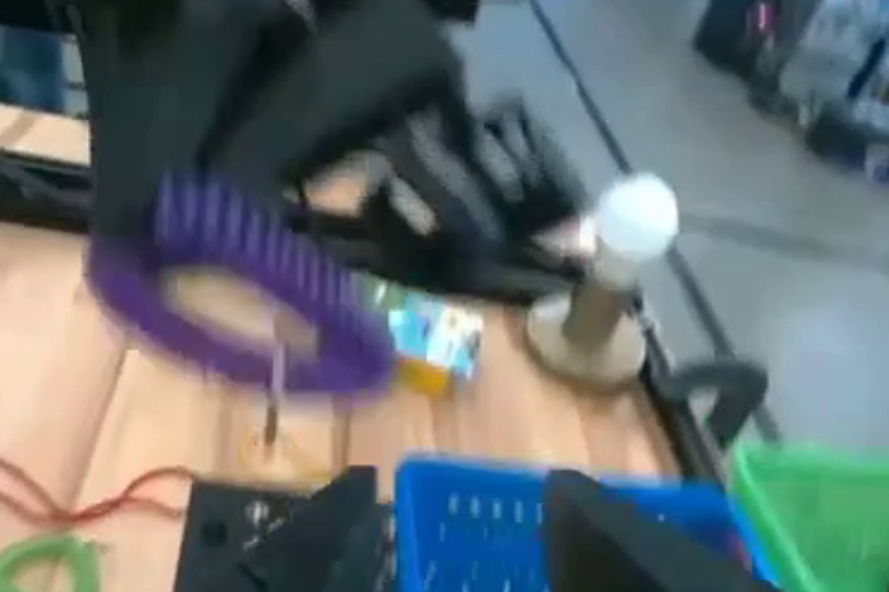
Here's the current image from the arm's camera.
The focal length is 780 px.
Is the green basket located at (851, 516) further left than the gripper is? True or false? False
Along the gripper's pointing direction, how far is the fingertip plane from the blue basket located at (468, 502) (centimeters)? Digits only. 10.7
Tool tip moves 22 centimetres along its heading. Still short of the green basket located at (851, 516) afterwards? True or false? False
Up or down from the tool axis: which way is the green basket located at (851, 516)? down
